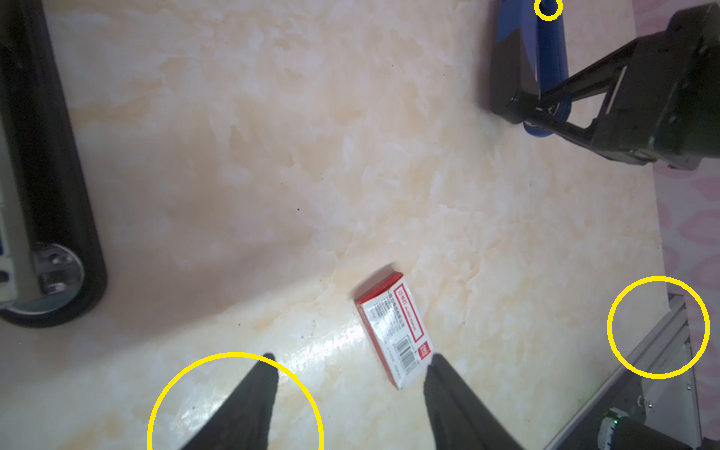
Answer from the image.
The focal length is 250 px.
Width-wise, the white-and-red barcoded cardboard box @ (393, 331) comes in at 1.6 inches.
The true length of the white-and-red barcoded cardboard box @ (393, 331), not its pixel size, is 2.8 inches.
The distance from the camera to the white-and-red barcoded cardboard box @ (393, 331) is 7.1 inches.
